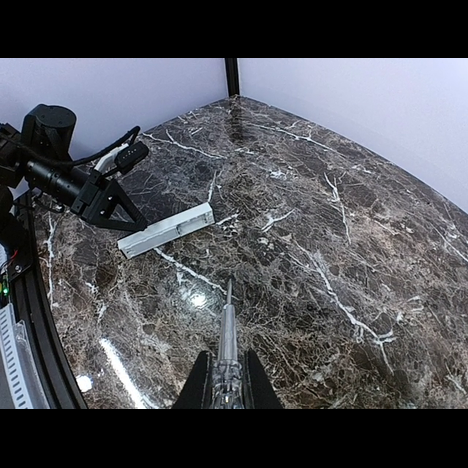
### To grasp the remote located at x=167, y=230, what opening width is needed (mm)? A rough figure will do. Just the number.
33

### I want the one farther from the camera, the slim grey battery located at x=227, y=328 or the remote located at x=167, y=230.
remote

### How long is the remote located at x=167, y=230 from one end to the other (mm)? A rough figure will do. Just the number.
150

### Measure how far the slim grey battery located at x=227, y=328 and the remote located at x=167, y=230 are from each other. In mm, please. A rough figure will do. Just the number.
272

